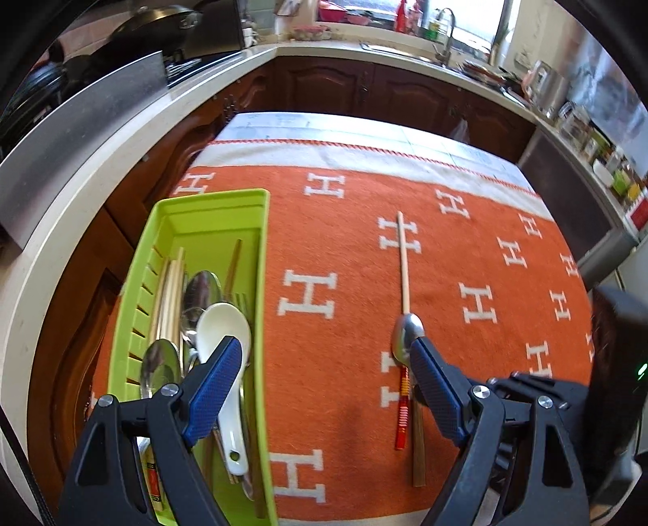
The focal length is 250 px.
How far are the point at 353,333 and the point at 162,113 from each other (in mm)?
364

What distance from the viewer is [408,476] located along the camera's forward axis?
0.14 metres

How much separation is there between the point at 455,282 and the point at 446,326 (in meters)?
0.05

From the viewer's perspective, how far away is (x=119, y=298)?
0.19 meters

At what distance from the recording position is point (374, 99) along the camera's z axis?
29.24 inches

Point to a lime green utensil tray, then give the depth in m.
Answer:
(259, 291), 0.160 m

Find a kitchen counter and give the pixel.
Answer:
[101, 182]

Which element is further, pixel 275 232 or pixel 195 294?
pixel 275 232

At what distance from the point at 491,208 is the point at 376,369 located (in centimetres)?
30.7

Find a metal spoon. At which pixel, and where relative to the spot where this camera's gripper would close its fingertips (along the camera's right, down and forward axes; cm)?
(406,336), offset (6.7, 1.4, 5.7)

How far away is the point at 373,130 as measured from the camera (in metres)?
0.40

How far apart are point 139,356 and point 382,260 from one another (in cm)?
23.7

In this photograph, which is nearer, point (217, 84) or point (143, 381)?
point (143, 381)

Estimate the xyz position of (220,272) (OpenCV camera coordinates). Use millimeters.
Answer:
(-93, -2, 215)

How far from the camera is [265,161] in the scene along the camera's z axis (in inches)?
12.34

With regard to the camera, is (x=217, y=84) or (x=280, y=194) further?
(x=217, y=84)

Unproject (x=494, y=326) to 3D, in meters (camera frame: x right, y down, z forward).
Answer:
(0.176, 0.053, 0.208)

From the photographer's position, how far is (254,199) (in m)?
0.22

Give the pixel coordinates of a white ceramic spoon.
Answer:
(225, 331)

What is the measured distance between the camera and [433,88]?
0.66 meters

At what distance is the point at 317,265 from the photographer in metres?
0.23

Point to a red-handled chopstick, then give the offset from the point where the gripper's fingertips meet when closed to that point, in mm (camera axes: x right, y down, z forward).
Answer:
(401, 409), offset (61, 68, 35)

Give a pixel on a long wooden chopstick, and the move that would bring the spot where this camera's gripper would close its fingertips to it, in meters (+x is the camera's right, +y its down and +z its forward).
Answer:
[403, 263], offset (0.080, -0.046, 0.105)
